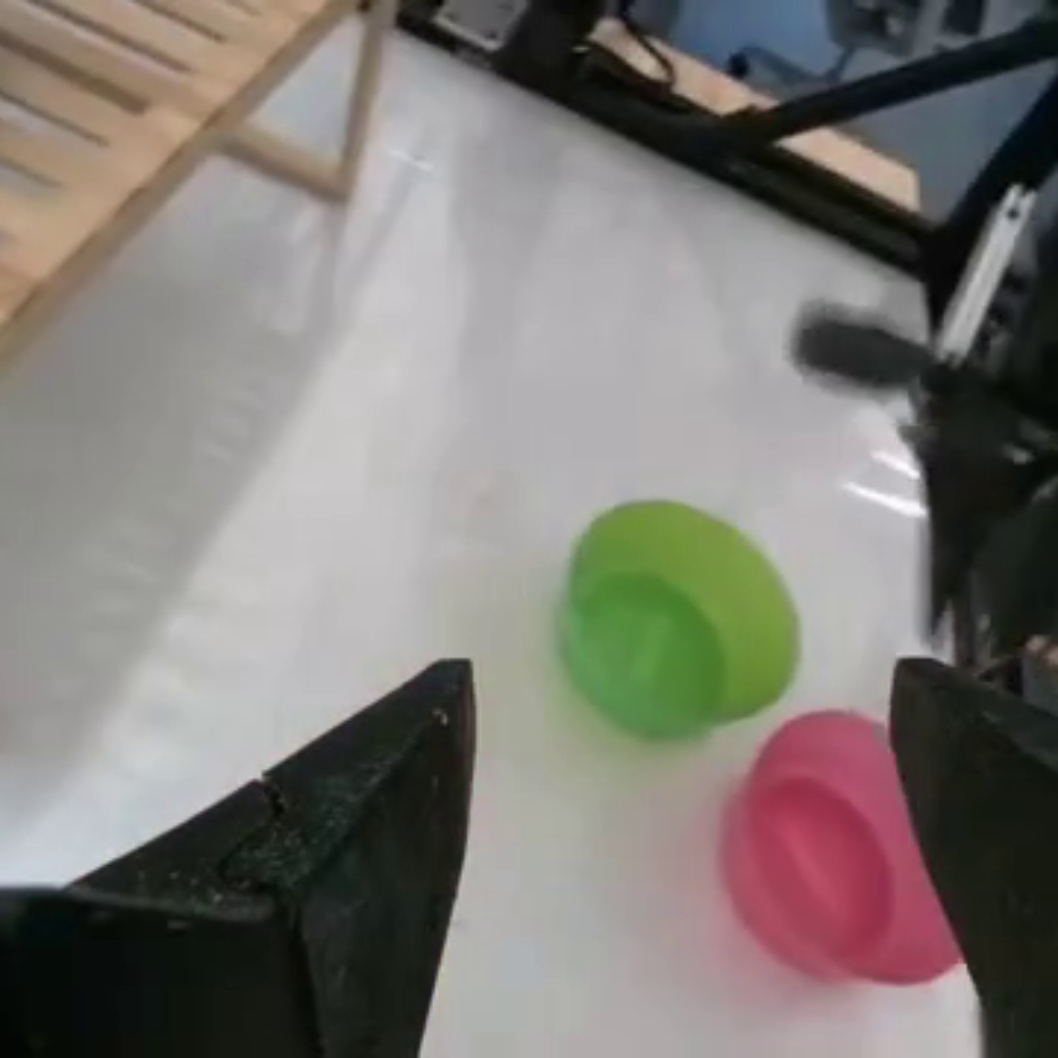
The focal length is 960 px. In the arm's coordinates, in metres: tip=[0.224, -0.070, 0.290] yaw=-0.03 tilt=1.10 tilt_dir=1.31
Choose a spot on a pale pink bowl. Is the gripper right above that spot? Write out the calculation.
Pale pink bowl: at (821, 865)
Going straight down, the gripper lands: below the image
Gap right in the image ≈ 0.227 m
Gap up in the image ≈ 0.114 m
Image right, in the arm's axes = (cos(yaw), sin(yaw)) = (cos(-0.03), sin(-0.03)) = (1.000, -0.030)
Image up, in the arm's axes = (-sin(yaw), cos(yaw)) = (0.030, 1.000)
Move = gap right · image right + gap up · image up = 0.227 · (1.000, -0.030) + 0.114 · (0.030, 1.000) = (0.230, 0.107) m
Target = tip + move = (0.224, -0.070) + (0.230, 0.107) = (0.454, 0.037) m
Distance to move = √(0.230² + 0.107²) = 0.254 m
Lined up (within 0.02 m)? 0.254 ≥ 0.02, so no
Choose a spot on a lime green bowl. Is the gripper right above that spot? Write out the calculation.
Lime green bowl: at (680, 621)
Going straight down, the gripper lands: below the image
Gap right in the image ≈ 0.155 m
Gap up in the image ≈ 0.230 m
Image right, in the arm's axes = (cos(yaw), sin(yaw)) = (cos(-0.03), sin(-0.03)) = (1.000, -0.030)
Image up, in the arm's axes = (-sin(yaw), cos(yaw)) = (0.030, 1.000)
Move = gap right · image right + gap up · image up = 0.155 · (1.000, -0.030) + 0.230 · (0.030, 1.000) = (0.162, 0.225) m
Target = tip + move = (0.224, -0.070) + (0.162, 0.225) = (0.386, 0.155) m
Distance to move = √(0.162² + 0.225²) = 0.277 m
Lined up (within 0.02 m)? 0.277 ≥ 0.02, so no
